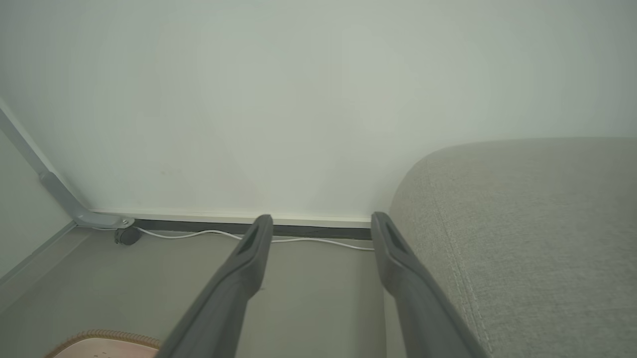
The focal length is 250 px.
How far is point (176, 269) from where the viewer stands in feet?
2.23

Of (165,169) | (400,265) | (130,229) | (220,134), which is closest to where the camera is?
(400,265)

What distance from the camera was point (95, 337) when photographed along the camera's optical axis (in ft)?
1.21

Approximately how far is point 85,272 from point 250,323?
570mm

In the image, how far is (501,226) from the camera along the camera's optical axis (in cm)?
19.9

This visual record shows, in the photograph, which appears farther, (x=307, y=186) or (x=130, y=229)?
(x=130, y=229)

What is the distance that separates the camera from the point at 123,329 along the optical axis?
0.54m

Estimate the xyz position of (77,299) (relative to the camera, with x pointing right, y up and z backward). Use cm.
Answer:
(-63.9, -27.5, -62.4)

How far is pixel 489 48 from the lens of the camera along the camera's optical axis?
0.38 meters

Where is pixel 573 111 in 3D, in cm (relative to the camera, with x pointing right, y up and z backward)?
(46.8, 15.6, -41.6)

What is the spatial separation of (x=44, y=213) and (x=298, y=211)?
2.533 ft

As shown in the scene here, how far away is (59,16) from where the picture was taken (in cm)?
44.8

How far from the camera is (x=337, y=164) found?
57.3 cm

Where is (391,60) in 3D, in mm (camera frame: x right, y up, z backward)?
(131, 239, -421)

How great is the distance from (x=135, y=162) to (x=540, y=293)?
841mm

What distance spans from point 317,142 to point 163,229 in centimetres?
62.9

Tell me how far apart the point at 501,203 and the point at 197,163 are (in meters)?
0.64

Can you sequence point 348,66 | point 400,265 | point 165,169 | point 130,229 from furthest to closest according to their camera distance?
point 130,229 > point 165,169 > point 348,66 > point 400,265

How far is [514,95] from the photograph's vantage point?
0.42m

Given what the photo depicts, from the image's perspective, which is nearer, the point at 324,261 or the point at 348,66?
the point at 348,66

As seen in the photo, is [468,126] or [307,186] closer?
[468,126]

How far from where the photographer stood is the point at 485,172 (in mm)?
263

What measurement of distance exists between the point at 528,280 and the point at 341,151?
1.420ft
